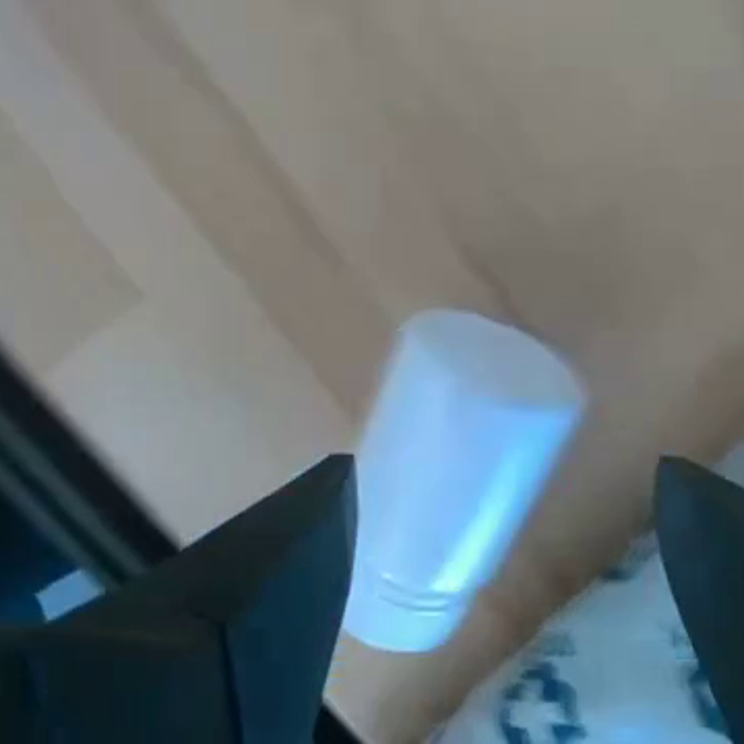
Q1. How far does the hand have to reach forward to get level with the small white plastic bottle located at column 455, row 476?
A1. 0.7 inches

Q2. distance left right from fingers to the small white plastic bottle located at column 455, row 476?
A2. 0.3 inches left

